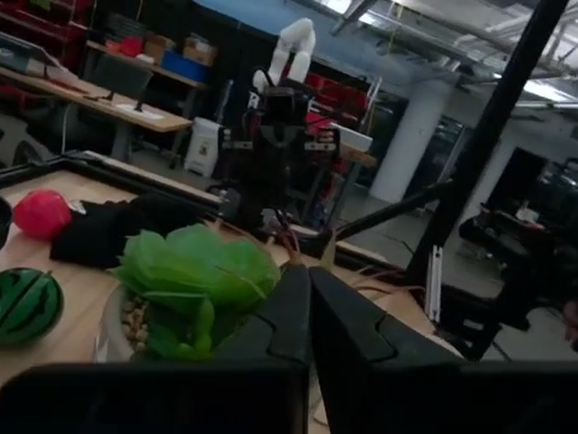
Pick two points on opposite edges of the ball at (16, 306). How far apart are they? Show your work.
True size: about 5.8 cm
Endpoints: (14, 269), (19, 344)
Size in the image = sqrt((19 - 14)^2 + (344 - 269)^2) = 75 px
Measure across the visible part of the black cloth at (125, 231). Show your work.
True size: about 17.8 cm
Endpoints: (53, 240), (200, 222)
Size in the image = sqrt((200 - 53)^2 + (240 - 222)^2) = 148 px
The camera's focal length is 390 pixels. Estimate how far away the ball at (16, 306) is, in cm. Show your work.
Distance from the camera = focal length * true size / size in the image = 390 * 5.8 / 75 = 30.2 cm
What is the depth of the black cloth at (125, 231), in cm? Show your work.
Distance from the camera = focal length * true size / size in the image = 390 * 17.8 / 148 = 46.9 cm
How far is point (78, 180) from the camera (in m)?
0.723
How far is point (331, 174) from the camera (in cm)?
362.5
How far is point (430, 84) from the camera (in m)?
5.392
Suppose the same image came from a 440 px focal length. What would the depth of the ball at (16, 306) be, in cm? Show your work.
Distance from the camera = focal length * true size / size in the image = 440 * 5.8 / 75 = 34.0 cm
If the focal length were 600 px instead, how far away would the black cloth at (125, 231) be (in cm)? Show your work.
Distance from the camera = focal length * true size / size in the image = 600 * 17.8 / 148 = 72.2 cm
